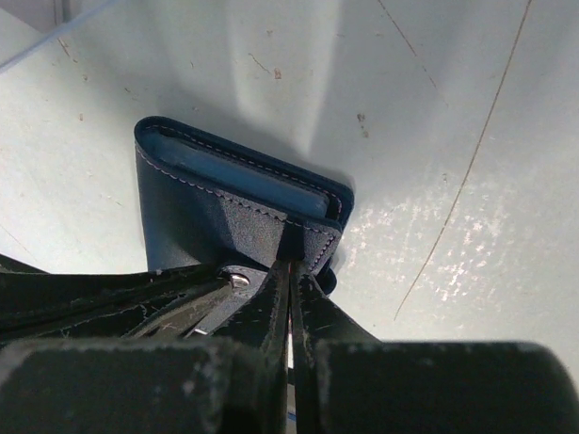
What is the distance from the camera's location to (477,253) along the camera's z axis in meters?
0.127

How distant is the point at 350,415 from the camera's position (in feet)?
0.101

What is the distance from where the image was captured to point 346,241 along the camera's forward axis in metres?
0.147

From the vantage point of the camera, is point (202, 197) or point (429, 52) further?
point (202, 197)

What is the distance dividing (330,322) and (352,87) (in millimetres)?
59

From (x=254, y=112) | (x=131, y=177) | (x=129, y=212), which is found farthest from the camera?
(x=129, y=212)

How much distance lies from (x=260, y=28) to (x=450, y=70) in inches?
1.85

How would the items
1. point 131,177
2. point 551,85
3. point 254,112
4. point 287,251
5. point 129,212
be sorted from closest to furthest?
point 551,85, point 254,112, point 287,251, point 131,177, point 129,212

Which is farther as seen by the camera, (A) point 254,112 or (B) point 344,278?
(B) point 344,278

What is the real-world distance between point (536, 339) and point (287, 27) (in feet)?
0.448

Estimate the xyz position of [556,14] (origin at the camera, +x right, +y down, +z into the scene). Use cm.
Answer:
(5.1, -3.9, 7.7)

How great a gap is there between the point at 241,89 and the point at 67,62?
65mm

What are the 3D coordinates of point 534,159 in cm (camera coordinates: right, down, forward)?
(6.0, -1.4, 9.9)

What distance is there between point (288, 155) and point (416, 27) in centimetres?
5.4

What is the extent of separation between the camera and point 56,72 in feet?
0.461

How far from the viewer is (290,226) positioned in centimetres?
13.5

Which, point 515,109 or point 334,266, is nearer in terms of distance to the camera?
point 515,109

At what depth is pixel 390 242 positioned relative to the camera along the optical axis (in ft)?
0.454

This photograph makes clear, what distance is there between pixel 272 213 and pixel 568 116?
0.273 ft

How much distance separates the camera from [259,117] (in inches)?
4.78

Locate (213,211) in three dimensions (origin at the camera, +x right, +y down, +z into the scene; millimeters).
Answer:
(-26, -2, 141)

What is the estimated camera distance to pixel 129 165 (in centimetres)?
16.3

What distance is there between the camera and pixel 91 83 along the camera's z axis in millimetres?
138
